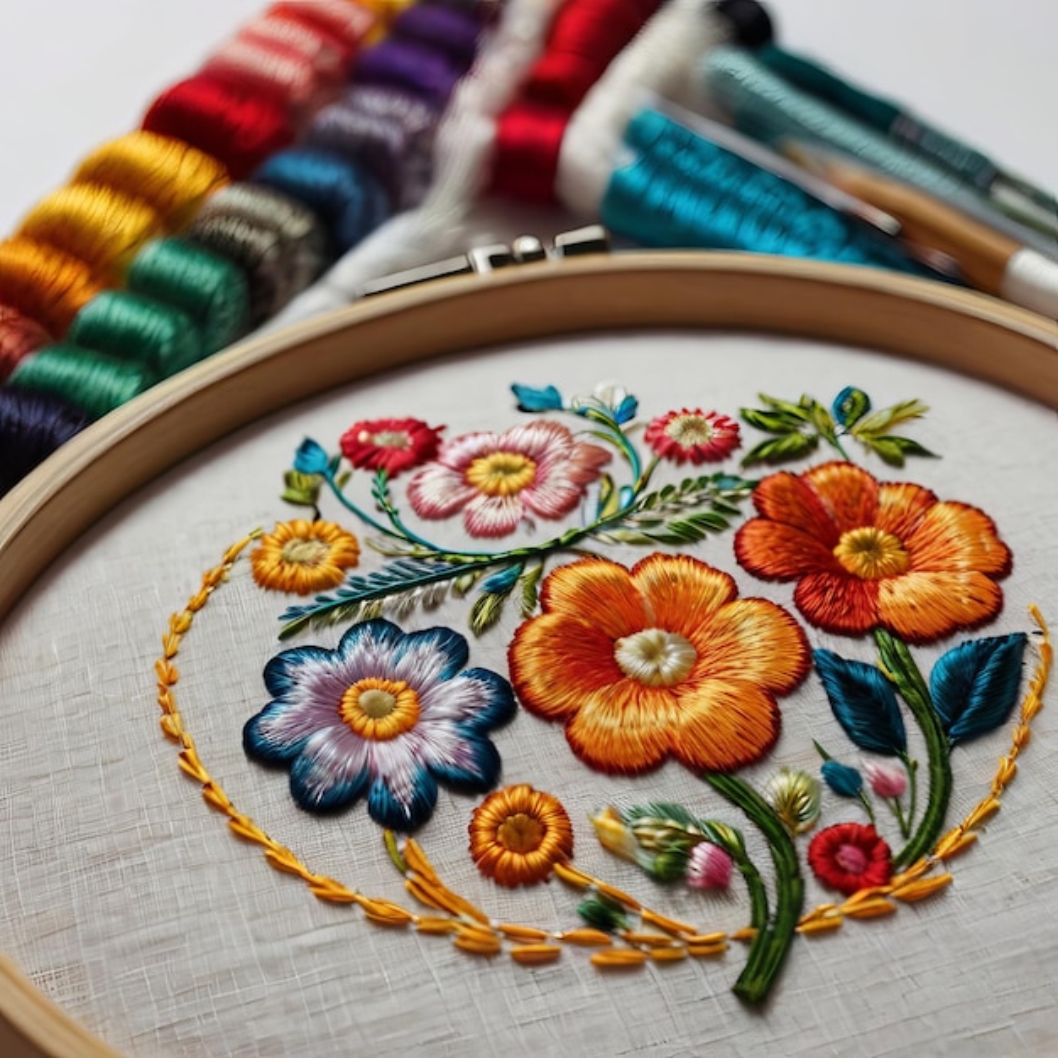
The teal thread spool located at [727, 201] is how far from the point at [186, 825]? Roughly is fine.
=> The distance is about 16 cm.
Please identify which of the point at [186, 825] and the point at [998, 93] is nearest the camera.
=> Closer: the point at [186, 825]
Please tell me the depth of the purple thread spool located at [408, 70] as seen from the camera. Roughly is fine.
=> Around 41 cm.
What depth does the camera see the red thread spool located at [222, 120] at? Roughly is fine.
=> Roughly 39 cm.
